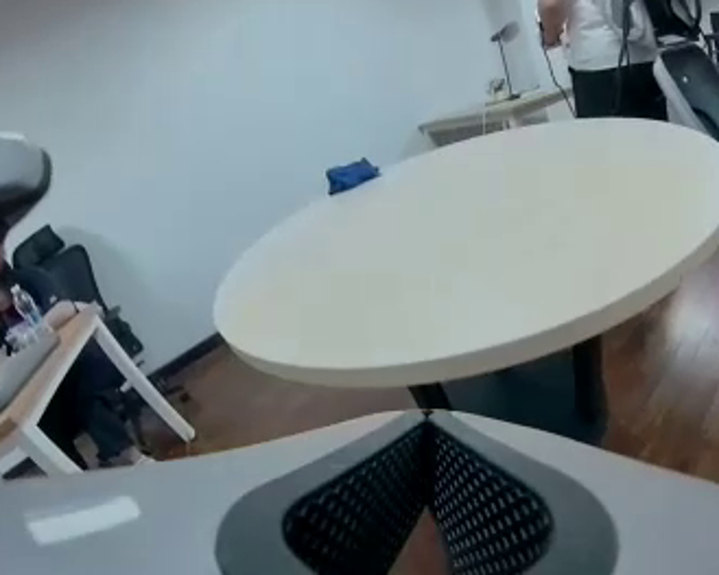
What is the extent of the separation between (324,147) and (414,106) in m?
0.726

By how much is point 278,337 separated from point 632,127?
2.404ft

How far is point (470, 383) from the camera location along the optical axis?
3.503 feet

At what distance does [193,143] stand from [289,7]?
0.990 metres

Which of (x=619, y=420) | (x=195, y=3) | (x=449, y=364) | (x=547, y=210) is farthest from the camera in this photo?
(x=195, y=3)

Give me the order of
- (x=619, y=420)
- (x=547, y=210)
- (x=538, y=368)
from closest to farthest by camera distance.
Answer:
1. (x=547, y=210)
2. (x=619, y=420)
3. (x=538, y=368)

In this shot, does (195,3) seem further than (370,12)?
No

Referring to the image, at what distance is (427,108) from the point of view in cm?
215.6

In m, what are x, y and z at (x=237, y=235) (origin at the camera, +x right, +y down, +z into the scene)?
(-0.749, -0.308, 2.001)

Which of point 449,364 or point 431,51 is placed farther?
point 431,51

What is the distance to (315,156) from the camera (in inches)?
79.34

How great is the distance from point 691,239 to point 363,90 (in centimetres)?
219.6

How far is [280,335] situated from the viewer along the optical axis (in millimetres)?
359

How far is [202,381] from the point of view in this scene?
1885 mm

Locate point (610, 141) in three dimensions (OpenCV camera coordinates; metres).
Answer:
(0.450, -0.270, 0.453)

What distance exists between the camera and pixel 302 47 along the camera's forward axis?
175.2cm

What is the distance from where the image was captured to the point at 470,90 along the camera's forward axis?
2.231m

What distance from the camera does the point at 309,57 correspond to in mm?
1789

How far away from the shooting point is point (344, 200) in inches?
31.59

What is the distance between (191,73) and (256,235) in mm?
1012

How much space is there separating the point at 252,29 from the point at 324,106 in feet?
2.079

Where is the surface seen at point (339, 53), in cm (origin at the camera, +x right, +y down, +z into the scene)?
(-18.5, -147.1, 183.6)

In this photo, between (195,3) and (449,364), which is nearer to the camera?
(449,364)
